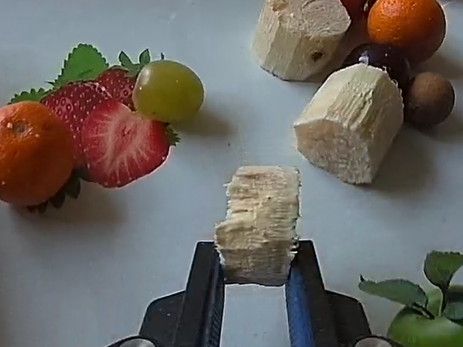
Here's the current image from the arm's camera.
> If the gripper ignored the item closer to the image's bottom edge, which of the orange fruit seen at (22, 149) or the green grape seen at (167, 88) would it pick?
the green grape
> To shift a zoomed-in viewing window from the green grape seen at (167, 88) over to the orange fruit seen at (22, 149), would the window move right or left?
left
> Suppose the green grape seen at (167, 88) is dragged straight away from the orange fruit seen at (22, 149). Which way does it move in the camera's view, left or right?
right
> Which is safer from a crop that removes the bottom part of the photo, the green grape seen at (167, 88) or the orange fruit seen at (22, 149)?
the green grape
